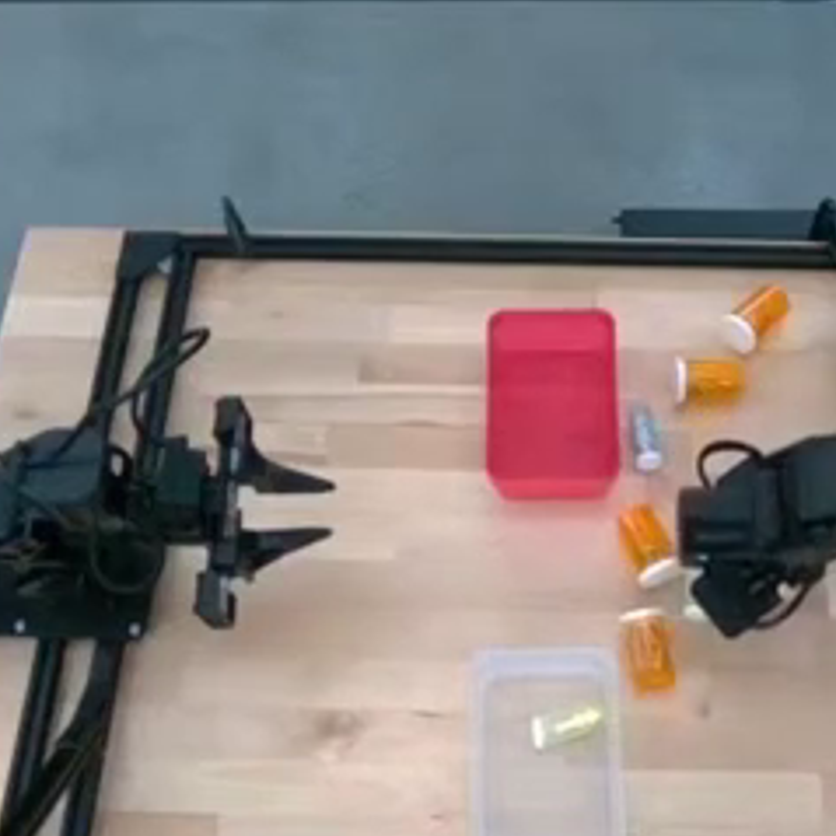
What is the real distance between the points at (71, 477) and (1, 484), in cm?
11.6
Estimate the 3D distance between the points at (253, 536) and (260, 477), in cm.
5.3
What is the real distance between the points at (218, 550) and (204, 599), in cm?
4.2
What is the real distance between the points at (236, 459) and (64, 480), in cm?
14.2
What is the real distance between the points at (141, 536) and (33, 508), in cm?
8.1
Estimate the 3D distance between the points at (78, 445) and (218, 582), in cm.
14.2
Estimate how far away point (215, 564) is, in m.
0.86
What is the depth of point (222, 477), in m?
0.89
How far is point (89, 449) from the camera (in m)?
0.81
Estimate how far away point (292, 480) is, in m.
0.90
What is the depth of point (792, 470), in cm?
82.2
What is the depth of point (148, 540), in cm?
87.7
